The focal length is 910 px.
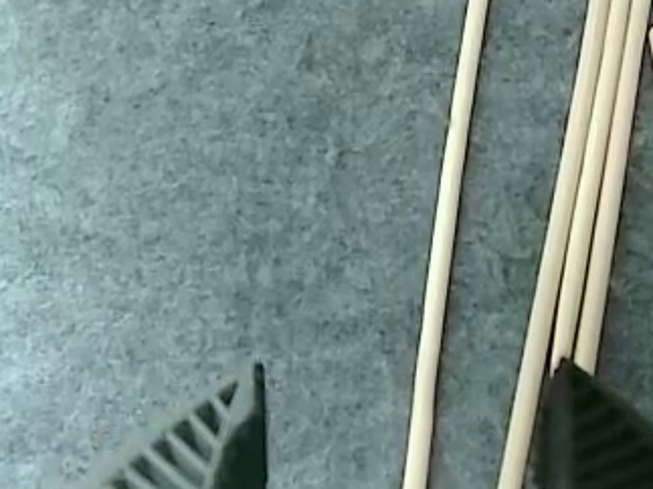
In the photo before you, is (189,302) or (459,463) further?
(189,302)

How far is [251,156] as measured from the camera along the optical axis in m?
0.27

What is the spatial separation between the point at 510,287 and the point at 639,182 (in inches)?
1.79

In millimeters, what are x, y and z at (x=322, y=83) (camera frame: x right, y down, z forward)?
(-1, -48, 272)

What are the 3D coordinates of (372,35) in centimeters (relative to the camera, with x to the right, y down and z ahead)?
(1.4, -6.3, 27.3)

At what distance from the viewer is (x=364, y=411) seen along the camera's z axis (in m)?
0.24

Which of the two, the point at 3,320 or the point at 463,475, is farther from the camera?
the point at 3,320

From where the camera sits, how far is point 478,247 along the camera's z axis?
0.25 meters

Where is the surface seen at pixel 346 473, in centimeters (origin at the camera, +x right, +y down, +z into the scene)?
(0.5, 6.0, 24.0)

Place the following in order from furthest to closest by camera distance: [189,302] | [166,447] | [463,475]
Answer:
[189,302], [463,475], [166,447]

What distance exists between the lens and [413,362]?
0.24m

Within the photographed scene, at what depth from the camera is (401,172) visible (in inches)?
10.24

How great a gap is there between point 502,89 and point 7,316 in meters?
0.16

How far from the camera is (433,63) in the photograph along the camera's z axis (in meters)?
0.27

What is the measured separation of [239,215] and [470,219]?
6.6cm

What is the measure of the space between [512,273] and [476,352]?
0.93 inches

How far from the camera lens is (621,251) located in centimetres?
24.3

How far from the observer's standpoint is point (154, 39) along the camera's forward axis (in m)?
0.29

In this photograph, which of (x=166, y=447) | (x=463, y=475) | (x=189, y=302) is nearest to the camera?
(x=166, y=447)

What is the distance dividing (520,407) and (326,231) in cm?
7.2

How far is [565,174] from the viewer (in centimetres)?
24.7

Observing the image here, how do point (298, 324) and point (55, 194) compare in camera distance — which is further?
point (55, 194)
